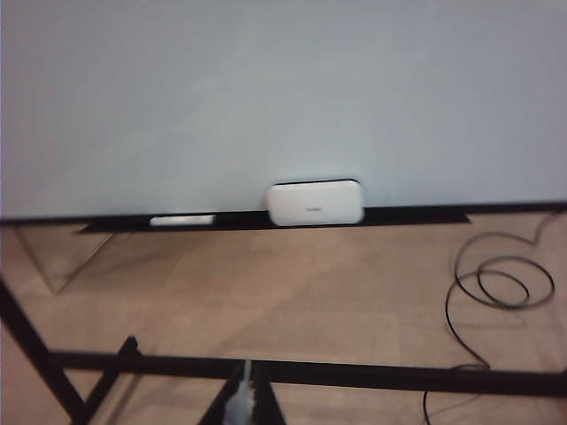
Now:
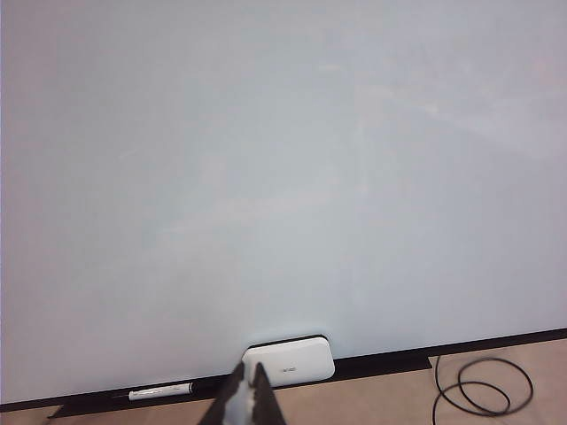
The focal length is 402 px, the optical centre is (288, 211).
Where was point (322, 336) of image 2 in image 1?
[353, 180]
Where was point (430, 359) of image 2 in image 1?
[466, 215]
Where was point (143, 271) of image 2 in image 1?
[167, 86]
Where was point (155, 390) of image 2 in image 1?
[177, 219]
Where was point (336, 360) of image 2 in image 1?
[364, 208]
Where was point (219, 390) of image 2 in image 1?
[240, 222]
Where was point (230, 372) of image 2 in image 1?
[253, 209]
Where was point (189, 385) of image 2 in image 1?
[210, 217]
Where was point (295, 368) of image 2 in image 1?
[320, 209]
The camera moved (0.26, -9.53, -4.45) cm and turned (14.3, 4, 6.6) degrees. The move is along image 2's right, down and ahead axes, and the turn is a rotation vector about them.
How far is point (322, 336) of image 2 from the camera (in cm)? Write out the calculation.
In image 1: (353, 180)
Lens distortion: small
Corrected for the turn = (353, 180) rotated by (-14.3, -4, -6.6) degrees = (327, 275)
Disparity in y = 275 - 336 = -61 px
Pixels from centre = 275 - 211 = 64 px
Depth = (focal length · move down - pixels from centre · move ahead) / disparity = (402 · (-9.53) - 64 · (-4.45)) / (-61) = (-3831.06 - (-284.8)) / (-61) = -3546.26 / (-61) = 58.1 cm
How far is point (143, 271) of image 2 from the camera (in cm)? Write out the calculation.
In image 1: (167, 86)
Lens distortion: small
Corrected for the turn = (167, 86) rotated by (-14.3, -4, -6.6) degrees = (133, 204)
Disparity in y = 204 - 271 = -67 px
Pixels from centre = 204 - 211 = -7 px
Depth = (focal length · move down - pixels from centre · move ahead) / disparity = (402 · (-9.53) - (-7) · (-4.45)) / (-67) = (-3831.06 - 31.15) / (-67) = -3862.21 / (-67) = 57.6 cm
